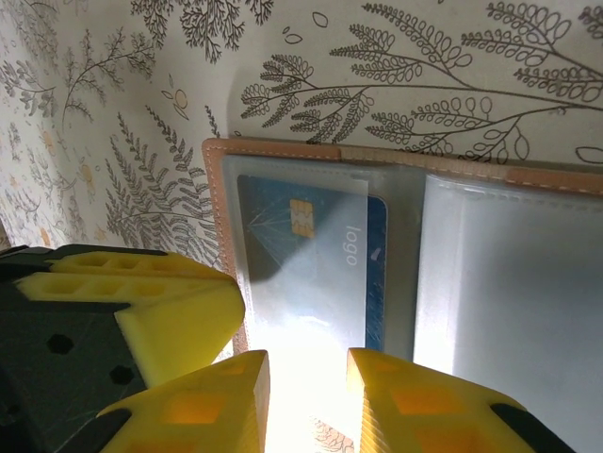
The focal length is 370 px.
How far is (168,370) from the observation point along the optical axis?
0.342ft

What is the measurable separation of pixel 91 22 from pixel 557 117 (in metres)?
0.192

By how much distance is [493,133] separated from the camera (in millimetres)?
79

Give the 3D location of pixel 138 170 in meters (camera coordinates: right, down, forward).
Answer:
(-0.085, -0.029, 0.188)

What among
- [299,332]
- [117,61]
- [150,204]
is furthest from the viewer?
[150,204]

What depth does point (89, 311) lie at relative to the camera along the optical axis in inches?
3.75

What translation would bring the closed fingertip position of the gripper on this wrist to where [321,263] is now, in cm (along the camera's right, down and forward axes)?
(0.4, -2.4, 1.7)

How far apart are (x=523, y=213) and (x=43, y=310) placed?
117 mm

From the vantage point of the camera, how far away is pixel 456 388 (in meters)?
0.068

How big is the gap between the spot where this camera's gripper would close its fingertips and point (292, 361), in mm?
50

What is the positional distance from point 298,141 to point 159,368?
0.078m

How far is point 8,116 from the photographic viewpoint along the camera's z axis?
11.82 inches

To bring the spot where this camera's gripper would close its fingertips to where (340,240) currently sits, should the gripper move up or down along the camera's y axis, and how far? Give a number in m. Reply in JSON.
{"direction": "up", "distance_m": 0.032}

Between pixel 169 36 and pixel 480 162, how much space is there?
12.0 centimetres

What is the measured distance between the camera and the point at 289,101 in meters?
0.111

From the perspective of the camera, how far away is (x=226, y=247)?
6.03 inches

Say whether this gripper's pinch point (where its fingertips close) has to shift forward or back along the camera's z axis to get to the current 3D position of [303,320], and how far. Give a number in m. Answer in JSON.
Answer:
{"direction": "forward", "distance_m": 0.032}

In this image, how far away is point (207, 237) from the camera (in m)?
0.166

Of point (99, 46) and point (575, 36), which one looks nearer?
point (575, 36)

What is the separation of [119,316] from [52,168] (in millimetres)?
234

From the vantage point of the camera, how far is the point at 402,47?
0.085m

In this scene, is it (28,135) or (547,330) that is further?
(28,135)

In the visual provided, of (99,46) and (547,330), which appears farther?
(99,46)

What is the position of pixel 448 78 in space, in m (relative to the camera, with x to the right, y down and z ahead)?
(0.032, -0.033, 0.081)

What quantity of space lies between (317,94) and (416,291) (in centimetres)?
6.1

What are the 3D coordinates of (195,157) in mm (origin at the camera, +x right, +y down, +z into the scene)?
(-45, -28, 152)

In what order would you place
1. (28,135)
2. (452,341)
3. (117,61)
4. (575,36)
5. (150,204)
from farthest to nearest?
(28,135) → (150,204) → (117,61) → (452,341) → (575,36)
